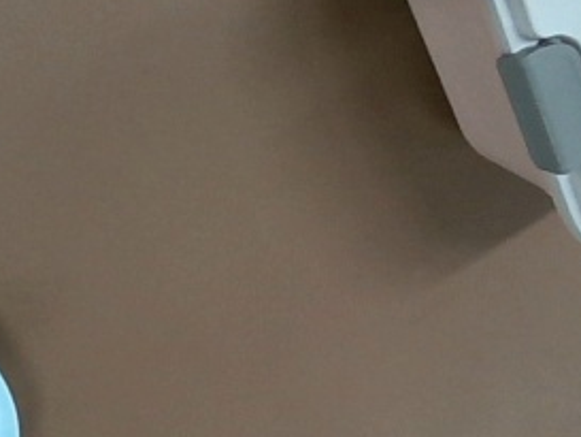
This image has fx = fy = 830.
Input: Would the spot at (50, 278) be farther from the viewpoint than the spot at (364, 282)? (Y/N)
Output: N
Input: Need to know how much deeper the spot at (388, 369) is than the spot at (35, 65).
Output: roughly 0.150 m
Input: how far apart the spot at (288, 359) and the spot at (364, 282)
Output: roughly 0.073 m
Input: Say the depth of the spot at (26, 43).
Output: roughly 0.441 m
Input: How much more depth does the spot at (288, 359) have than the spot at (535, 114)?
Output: roughly 0.172 m
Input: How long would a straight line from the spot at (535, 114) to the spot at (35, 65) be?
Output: roughly 0.263 m
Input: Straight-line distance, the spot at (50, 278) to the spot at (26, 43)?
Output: roughly 0.139 m
